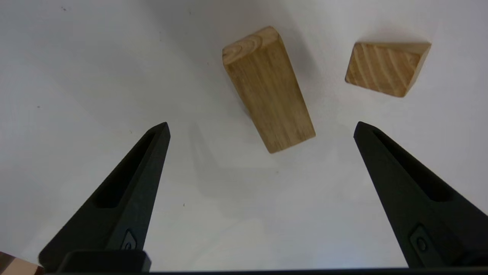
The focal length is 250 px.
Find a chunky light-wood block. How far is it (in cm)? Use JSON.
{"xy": [254, 56], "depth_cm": 11.1}
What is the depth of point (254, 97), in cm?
12.3
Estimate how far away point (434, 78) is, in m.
0.158
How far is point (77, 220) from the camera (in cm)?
6.9
